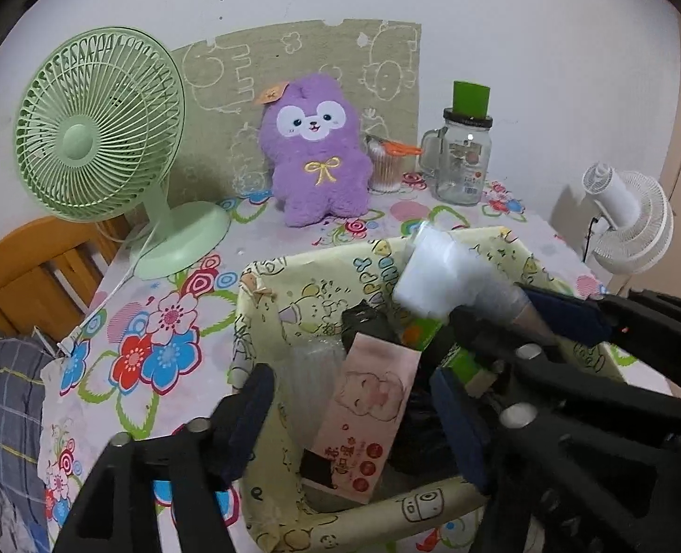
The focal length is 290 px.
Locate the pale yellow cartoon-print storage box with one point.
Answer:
(348, 524)

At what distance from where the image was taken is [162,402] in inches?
8.00

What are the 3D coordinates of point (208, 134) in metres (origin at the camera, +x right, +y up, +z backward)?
(-0.213, 0.230, -0.388)

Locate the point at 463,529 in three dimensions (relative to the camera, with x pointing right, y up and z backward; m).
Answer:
(0.080, -0.165, -0.121)

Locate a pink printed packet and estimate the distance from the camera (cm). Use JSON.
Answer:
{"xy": [372, 411], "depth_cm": 13.7}

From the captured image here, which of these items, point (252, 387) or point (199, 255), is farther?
point (199, 255)

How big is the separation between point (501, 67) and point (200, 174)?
1.887 feet

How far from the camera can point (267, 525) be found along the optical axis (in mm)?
71

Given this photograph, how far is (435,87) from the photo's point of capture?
39.4cm

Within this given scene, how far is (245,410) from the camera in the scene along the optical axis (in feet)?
0.257

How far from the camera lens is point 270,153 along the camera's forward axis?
1.163 ft

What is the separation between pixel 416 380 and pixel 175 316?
25.6 centimetres

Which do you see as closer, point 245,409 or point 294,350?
point 245,409

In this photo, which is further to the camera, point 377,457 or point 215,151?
point 215,151

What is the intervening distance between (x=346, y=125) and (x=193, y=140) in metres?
0.249

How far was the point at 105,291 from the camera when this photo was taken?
31.7 centimetres

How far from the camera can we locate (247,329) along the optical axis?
14.2 cm

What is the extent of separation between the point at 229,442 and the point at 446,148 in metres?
0.411

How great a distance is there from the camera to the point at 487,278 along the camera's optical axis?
11.0 centimetres
